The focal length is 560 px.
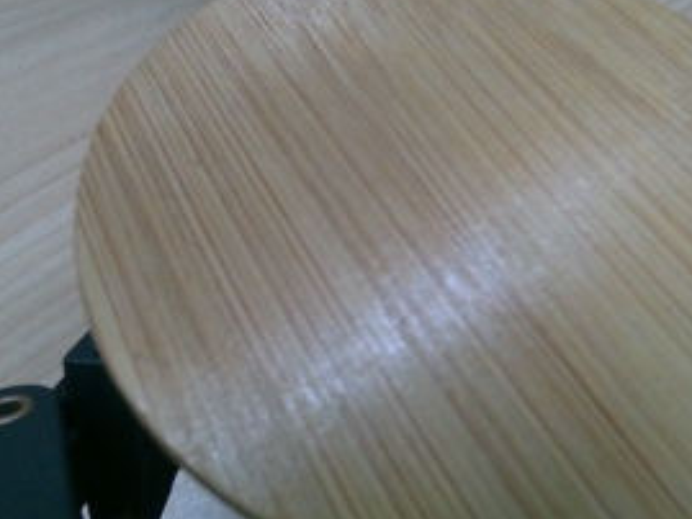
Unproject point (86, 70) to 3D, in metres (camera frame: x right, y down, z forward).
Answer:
(-0.093, -0.068, 0.197)

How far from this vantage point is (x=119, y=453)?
0.081 metres

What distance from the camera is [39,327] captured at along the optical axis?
0.142 metres

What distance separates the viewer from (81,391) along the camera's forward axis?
78mm

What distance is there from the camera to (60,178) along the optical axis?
0.556 ft

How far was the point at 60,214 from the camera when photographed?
16.2 centimetres

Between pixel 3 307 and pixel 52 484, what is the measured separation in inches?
4.02

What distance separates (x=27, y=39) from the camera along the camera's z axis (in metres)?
0.208

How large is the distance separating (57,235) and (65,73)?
73mm

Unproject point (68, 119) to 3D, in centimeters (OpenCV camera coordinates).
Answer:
(-9.3, -4.7, 18.4)

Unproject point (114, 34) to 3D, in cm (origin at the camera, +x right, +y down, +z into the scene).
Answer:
(-8.7, -8.5, 20.8)

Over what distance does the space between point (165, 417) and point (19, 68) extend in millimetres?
193

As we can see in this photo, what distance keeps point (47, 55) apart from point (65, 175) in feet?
0.208

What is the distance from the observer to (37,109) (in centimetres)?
18.6

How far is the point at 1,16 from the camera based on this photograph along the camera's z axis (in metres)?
0.216

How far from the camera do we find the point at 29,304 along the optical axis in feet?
0.478
